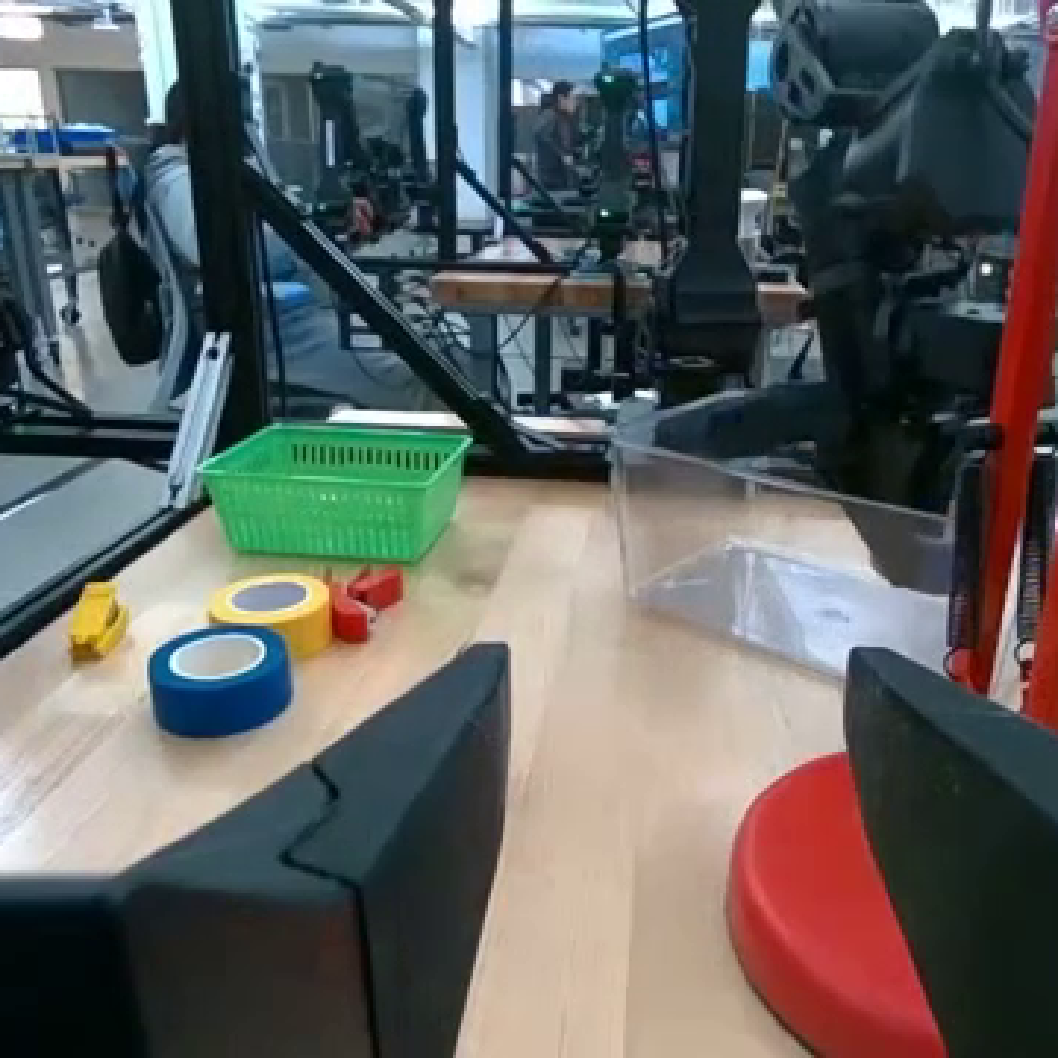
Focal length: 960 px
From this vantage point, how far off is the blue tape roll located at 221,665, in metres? 0.44 metres.
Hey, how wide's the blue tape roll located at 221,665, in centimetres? 6 centimetres.
